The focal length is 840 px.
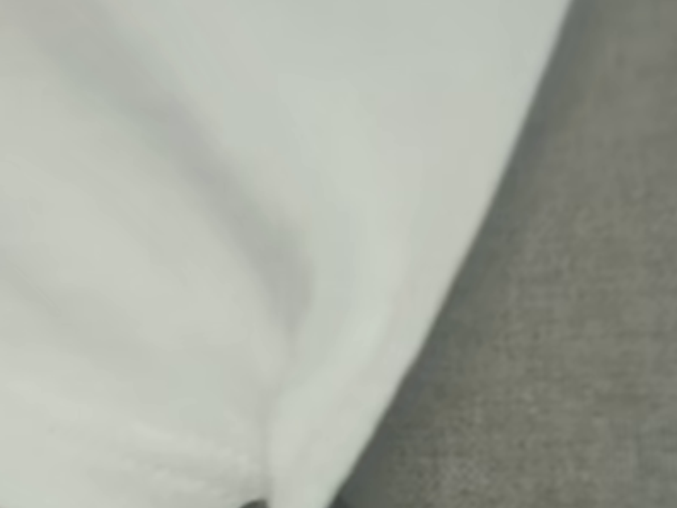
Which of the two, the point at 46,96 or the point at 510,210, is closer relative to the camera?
the point at 510,210

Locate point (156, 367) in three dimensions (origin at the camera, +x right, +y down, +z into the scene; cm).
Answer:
(-2.2, 1.4, 9.9)

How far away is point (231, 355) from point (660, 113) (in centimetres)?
5.2

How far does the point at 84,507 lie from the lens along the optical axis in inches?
3.75

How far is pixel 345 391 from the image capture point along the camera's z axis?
0.287ft

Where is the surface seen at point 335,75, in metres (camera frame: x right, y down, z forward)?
(-0.001, -0.020, 0.102)

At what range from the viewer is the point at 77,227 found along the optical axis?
0.107 metres

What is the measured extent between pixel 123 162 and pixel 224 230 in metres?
0.017

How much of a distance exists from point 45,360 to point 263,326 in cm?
2.9

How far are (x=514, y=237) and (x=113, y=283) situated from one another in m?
0.048

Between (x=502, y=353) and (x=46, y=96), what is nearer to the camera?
(x=502, y=353)

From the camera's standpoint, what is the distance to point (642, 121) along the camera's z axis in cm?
9.3

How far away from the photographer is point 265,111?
0.334 ft

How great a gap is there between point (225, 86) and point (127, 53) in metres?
0.015

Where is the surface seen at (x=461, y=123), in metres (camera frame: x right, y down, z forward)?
(0.013, -0.014, 0.097)

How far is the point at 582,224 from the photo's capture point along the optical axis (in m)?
0.090

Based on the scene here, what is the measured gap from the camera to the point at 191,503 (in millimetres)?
92

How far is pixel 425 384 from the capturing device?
0.292 feet

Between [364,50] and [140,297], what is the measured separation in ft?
0.128

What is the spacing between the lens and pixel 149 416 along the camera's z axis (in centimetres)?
9.7

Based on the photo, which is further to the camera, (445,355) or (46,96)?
(46,96)
